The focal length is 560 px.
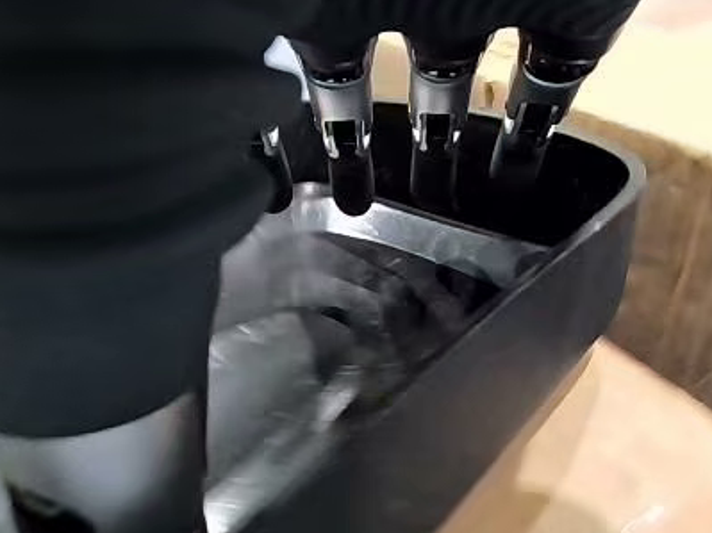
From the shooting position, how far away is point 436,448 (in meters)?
0.097

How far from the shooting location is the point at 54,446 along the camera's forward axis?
0.235ft

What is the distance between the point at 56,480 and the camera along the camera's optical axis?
0.075 metres

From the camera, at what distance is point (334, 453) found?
80mm

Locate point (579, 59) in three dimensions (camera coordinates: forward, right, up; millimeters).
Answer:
(111, 44, 41)

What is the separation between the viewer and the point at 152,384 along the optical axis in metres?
0.072

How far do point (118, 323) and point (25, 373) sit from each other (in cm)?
1.1

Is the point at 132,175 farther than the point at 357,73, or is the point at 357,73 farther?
the point at 357,73

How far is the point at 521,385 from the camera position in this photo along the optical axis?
11.3 centimetres

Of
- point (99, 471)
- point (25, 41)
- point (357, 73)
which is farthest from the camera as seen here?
point (357, 73)

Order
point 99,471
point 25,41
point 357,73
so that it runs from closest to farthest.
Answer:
1. point 25,41
2. point 99,471
3. point 357,73

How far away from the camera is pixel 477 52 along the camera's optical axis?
0.429 feet

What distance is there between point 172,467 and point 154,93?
0.052 meters

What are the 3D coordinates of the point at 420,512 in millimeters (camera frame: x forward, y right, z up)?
(100, 12, -45)

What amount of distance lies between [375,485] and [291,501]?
0.017 metres

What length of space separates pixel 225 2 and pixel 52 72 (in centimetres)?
1.6

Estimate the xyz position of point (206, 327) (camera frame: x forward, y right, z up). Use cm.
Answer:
(7.6, -2.0, -0.8)

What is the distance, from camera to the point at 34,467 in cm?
7.5

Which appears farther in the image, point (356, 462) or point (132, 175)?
point (356, 462)

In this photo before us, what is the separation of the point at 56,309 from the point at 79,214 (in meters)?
0.011

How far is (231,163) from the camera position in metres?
0.064

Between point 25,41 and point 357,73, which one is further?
point 357,73
